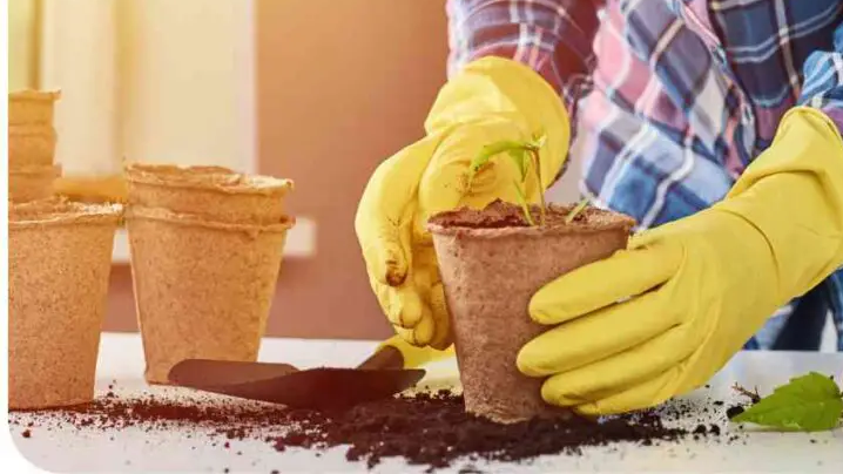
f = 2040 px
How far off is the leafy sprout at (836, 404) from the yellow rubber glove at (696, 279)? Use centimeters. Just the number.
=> 10.4
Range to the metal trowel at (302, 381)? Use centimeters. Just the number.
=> 119.1
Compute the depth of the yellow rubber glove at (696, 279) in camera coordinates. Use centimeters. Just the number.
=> 114.9
